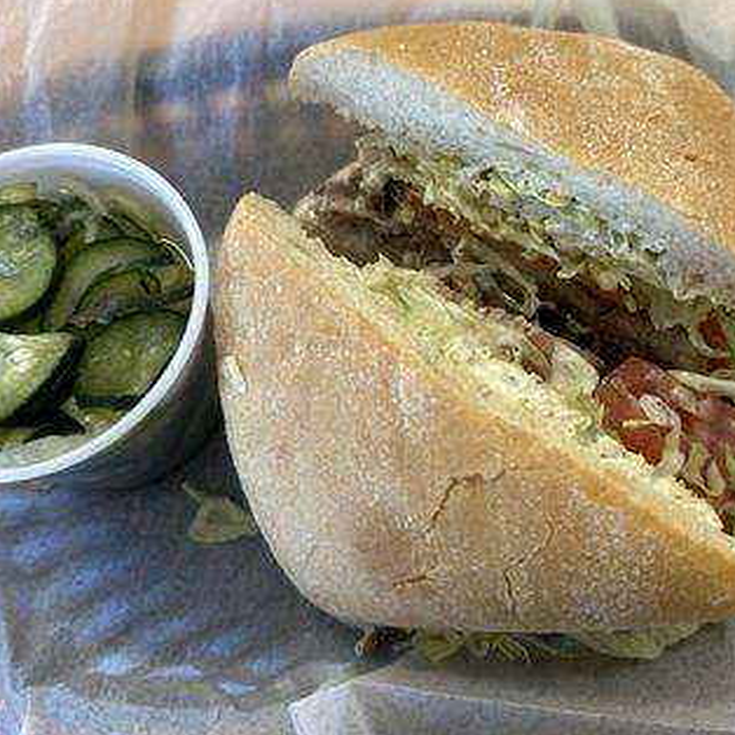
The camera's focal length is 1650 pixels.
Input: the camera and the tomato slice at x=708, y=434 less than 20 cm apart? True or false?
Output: False
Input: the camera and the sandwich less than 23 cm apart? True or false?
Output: False
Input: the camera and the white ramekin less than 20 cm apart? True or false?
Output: False
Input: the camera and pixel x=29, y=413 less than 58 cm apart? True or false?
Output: True
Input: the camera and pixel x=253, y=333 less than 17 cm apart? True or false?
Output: False
